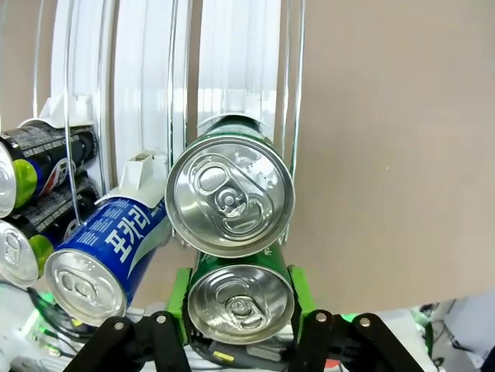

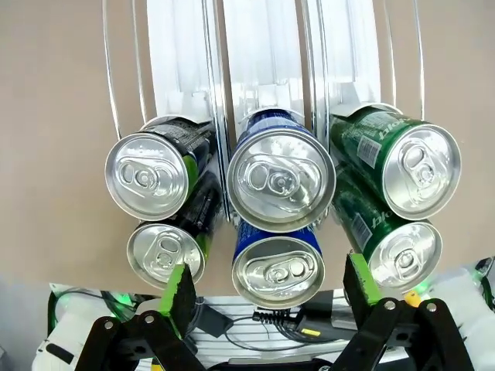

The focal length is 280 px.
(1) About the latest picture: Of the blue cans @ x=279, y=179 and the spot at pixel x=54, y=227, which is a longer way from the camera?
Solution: The spot at pixel x=54, y=227.
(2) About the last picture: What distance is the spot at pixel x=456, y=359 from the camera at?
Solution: 6.2 centimetres.
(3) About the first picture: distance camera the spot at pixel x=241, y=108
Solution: 23.1 centimetres.
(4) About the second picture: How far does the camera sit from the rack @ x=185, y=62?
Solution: 23.5 centimetres.
